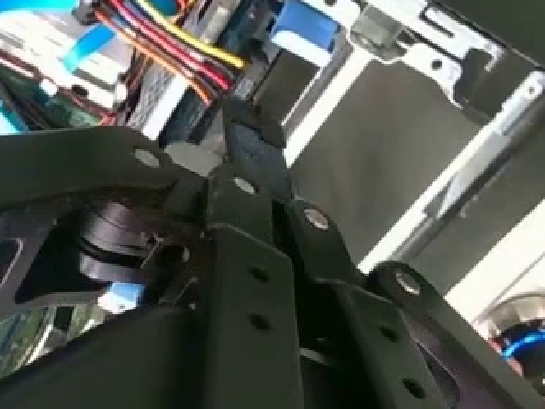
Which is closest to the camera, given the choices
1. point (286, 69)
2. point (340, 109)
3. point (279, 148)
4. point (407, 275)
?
point (407, 275)

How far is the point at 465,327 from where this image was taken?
0.386 feet

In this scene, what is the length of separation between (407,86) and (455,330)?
0.181m

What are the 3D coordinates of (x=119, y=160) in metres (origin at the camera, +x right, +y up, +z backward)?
(-0.026, 0.007, -0.108)

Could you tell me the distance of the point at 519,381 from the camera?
0.110 metres

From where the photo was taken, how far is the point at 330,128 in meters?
0.337

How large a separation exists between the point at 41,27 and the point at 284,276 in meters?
0.267

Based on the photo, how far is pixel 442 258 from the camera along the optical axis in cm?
20.4

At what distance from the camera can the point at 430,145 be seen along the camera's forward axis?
0.789 ft

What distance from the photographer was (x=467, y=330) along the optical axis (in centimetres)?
11.7

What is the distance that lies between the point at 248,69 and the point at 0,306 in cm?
10.8

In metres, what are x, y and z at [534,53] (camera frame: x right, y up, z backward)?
(0.065, 0.038, -0.169)

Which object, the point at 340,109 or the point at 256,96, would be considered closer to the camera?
the point at 256,96

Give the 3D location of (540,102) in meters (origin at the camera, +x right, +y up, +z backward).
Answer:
(0.071, 0.027, -0.181)

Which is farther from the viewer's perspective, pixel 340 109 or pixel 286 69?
pixel 340 109

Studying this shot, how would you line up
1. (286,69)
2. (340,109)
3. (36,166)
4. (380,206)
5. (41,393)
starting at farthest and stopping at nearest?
(340,109), (380,206), (286,69), (36,166), (41,393)

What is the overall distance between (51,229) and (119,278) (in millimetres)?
15

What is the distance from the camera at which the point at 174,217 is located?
111 millimetres

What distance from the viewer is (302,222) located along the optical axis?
0.414 feet

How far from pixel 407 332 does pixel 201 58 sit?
0.348 ft

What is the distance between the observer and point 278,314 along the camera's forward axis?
86mm

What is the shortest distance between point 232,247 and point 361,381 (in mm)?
25

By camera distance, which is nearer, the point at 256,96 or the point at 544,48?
the point at 544,48
